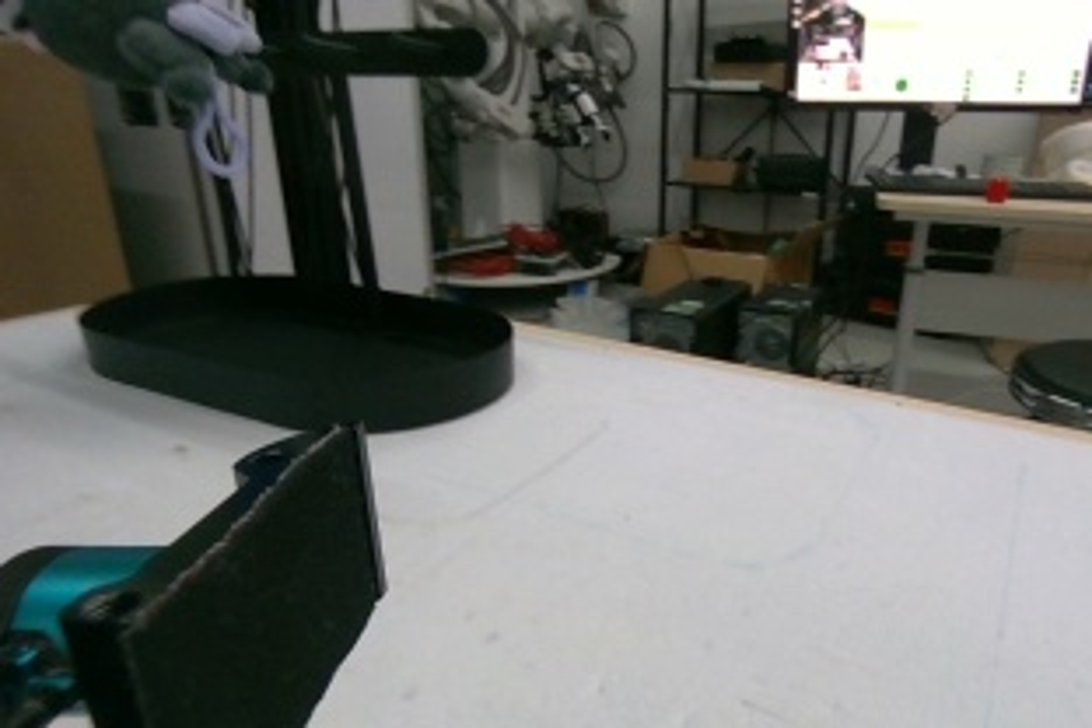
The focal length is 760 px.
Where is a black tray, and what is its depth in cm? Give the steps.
Pixel: (306, 355)
Edges: (89, 353), (509, 353)
Apparent size = 509 - 89 = 420 px
Actual size ≈ 25.2 cm
Depth = focal length * actual size / apparent size = 760 * 25.2 / 420 = 45.6 cm
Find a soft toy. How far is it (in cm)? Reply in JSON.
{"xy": [169, 43], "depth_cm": 31.4}
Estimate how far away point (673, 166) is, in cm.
337.3
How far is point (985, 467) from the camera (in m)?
0.368
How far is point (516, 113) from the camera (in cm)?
287.9
